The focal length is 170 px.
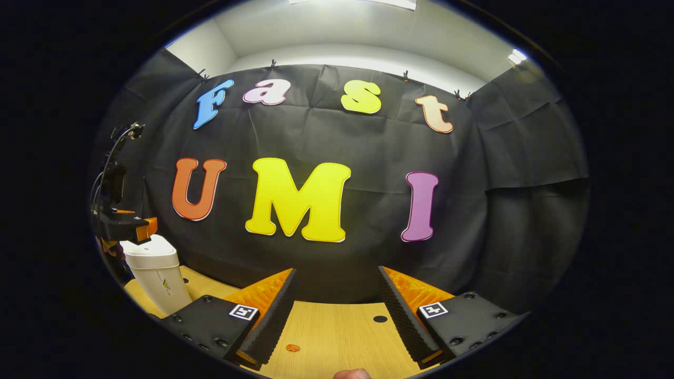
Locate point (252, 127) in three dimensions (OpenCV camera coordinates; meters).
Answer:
(-0.363, -0.325, 0.605)

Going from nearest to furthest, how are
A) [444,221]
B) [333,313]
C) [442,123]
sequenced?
[333,313]
[444,221]
[442,123]

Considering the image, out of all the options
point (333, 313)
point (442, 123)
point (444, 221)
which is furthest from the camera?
point (442, 123)

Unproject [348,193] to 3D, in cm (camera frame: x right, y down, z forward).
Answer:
(3.8, -0.2, 58.5)

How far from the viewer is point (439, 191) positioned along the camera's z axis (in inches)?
24.57

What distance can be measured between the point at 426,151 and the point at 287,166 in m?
0.589

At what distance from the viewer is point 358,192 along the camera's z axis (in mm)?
589

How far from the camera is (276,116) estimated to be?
2.046ft

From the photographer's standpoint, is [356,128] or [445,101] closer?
[356,128]

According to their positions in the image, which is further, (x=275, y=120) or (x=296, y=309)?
(x=275, y=120)

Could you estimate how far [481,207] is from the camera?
2.067ft

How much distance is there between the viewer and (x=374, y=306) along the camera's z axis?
585mm

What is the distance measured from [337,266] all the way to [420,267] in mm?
363

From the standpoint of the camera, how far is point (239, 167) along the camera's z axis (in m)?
0.571

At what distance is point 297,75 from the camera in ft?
2.213

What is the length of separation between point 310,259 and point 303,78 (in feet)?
3.168

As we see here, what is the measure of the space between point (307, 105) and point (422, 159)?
1.874 feet

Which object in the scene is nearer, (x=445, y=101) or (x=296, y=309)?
(x=296, y=309)

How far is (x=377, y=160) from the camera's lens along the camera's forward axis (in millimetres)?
622

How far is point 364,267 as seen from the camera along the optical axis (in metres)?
0.573

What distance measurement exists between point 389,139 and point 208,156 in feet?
2.599

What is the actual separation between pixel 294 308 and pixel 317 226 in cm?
41.9

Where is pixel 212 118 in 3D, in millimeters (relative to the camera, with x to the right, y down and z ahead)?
(-621, -431, 587)
